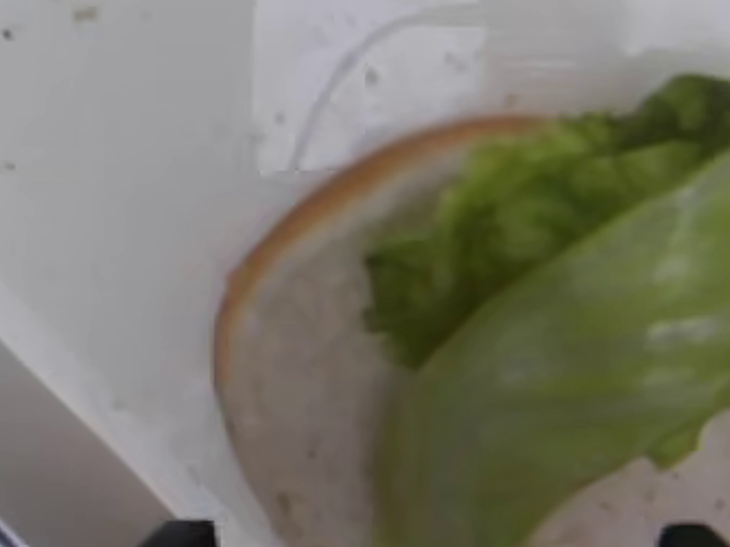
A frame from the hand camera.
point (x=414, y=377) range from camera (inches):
6.3
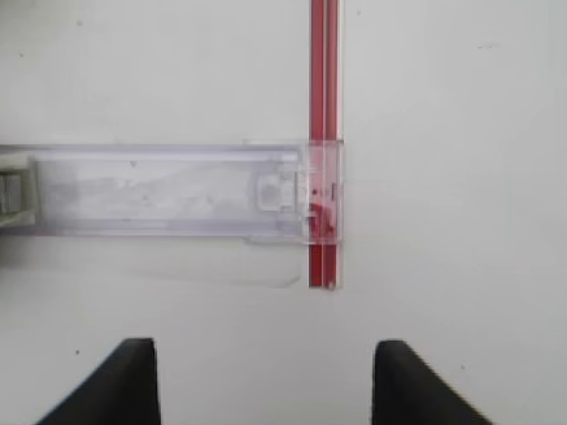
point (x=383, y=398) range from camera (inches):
4.3
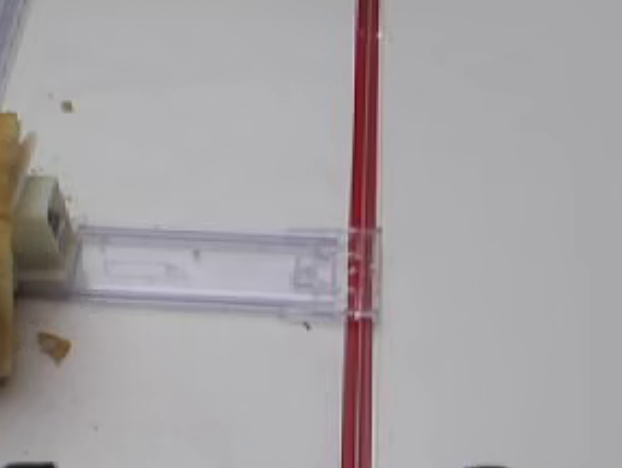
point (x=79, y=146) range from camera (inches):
17.3
